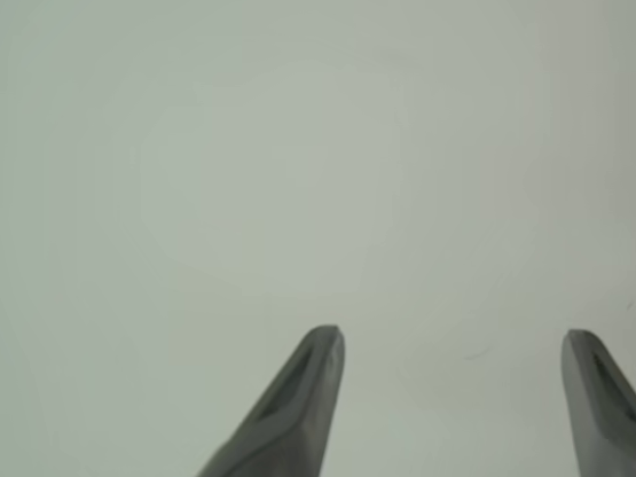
The spot at pixel x=60, y=221 is how far from the spot at pixel x=356, y=447, in inches?
Answer:
Approx. 16.5 inches.
Of the spot at pixel x=60, y=221 and the spot at pixel x=439, y=467, which one is farther from the camera?
Answer:
The spot at pixel x=439, y=467.
distance from camera to the spot at pixel x=4, y=385, in inches?
Answer:
Approx. 28.4 inches.
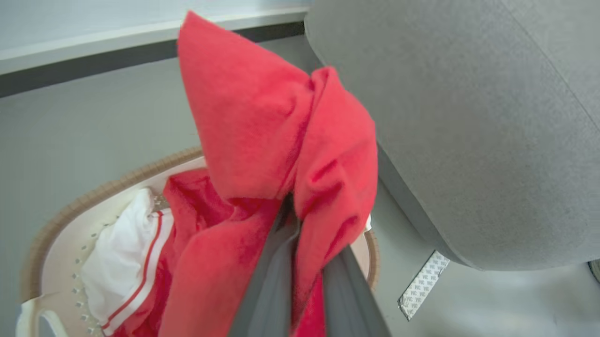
The spot at pixel x=270, y=136 is how far from the spot at pixel x=439, y=270, in inches?
Answer:
Approx. 21.8 inches.
Of the spot at pixel x=415, y=253 and the spot at pixel x=164, y=111, which one is farther from the camera?
Answer:
The spot at pixel x=415, y=253.
distance from camera to the spot at pixel x=117, y=222, in inches?
Answer:
Approx. 8.5 inches.
